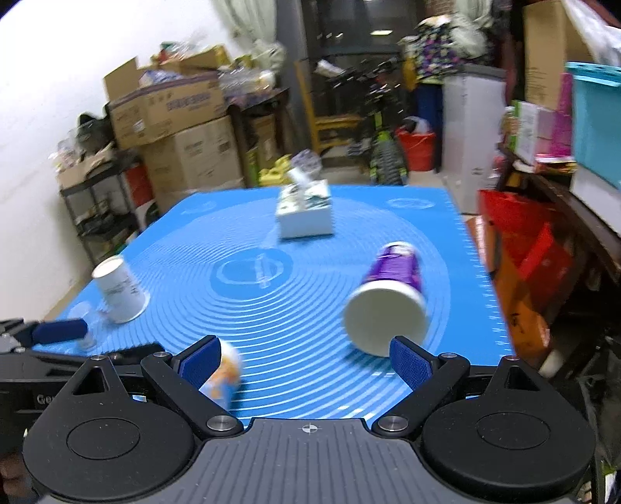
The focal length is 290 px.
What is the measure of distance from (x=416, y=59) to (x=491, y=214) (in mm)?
1434

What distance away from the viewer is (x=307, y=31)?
190.4cm

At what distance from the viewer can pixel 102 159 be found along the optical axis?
92.9cm

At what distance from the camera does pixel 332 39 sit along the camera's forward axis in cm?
232.8

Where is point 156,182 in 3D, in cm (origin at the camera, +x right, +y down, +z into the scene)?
(-67.9, -40.5, 113.4)

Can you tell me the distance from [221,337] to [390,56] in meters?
3.155

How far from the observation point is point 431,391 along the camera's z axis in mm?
70

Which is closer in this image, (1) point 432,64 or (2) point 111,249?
(2) point 111,249

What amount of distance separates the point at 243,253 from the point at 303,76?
6.176ft

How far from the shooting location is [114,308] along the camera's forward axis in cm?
34.3

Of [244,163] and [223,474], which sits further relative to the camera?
[244,163]

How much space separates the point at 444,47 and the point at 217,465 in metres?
2.225

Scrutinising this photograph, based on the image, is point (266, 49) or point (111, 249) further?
point (266, 49)

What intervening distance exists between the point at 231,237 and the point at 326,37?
304.4 centimetres

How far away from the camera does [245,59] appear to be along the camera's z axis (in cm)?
159.2

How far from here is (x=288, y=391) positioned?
255 millimetres

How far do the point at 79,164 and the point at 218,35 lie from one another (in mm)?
1451

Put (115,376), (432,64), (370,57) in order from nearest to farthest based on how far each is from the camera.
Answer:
(115,376), (432,64), (370,57)

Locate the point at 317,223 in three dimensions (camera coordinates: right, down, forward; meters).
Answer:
(0.014, -0.079, 0.464)

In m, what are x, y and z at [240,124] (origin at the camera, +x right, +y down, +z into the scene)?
(-0.340, -0.743, 1.291)

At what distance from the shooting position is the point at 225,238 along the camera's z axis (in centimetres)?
52.1

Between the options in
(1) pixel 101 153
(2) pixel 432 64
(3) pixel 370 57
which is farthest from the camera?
(3) pixel 370 57

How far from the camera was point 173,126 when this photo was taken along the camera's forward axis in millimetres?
957
